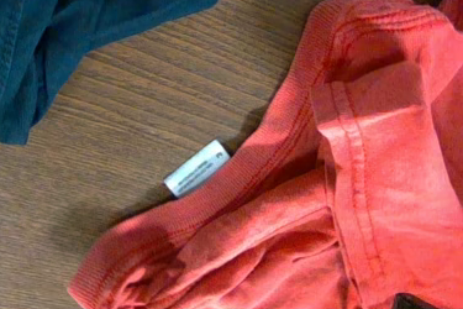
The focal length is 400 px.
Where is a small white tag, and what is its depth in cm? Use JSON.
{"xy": [184, 181], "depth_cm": 20.0}
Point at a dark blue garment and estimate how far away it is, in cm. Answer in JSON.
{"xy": [77, 0], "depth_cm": 14.5}
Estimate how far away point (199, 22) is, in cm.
18.1
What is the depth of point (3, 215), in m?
0.187
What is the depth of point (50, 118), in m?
0.179
